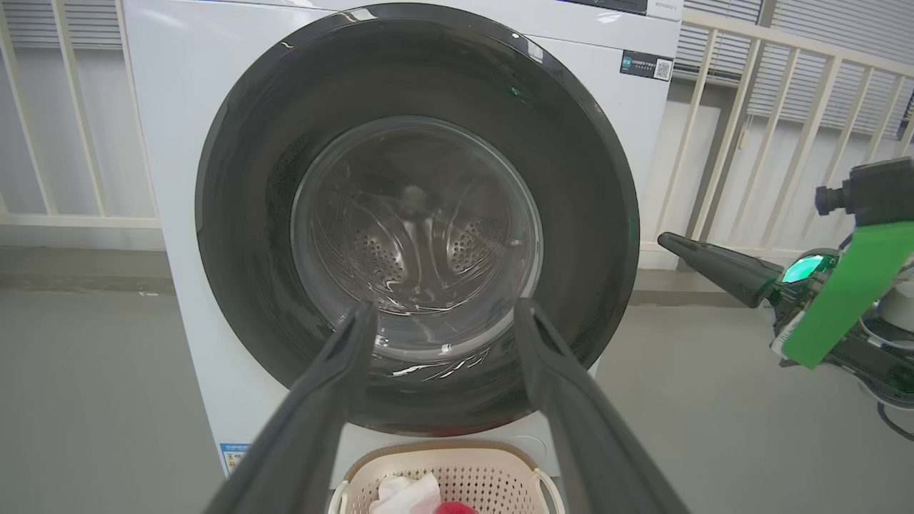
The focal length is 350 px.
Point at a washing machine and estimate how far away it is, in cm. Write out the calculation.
Location: (401, 145)
Endpoints: (165, 241), (638, 241)
Apparent span = 638 - 165 = 473 px
Physical span: about 56.1 cm
Depth = focal length * physical span / apparent span = 350 * 56.1 / 473 = 41.5 cm
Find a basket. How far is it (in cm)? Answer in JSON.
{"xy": [490, 477], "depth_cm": 55.4}
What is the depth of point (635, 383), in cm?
102.7
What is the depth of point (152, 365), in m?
0.76
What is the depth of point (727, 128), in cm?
141.7
